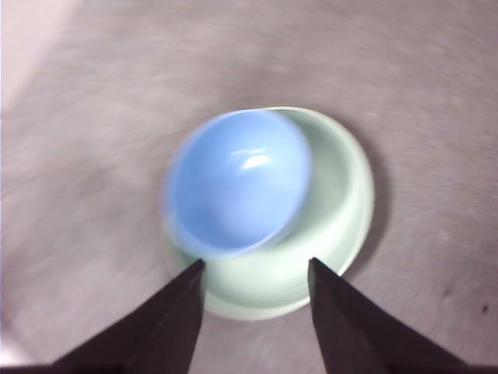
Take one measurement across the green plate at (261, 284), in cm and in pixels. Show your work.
Physical size ≈ 17.9 cm
Edge pixels: (258, 319), (335, 121)
Size in the image = sqrt((335 - 258)^2 + (319 - 121)^2) = 212 px
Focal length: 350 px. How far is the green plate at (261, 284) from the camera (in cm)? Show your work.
Distance = focal length * physical size / size in the image = 350 * 17.9 / 212 = 29.6 cm
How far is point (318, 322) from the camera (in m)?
0.107
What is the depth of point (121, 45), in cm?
55.6
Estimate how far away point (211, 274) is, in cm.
33.4
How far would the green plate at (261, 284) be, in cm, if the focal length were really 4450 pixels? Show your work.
Distance = focal length * physical size / size in the image = 4450 * 17.9 / 212 = 375.7 cm
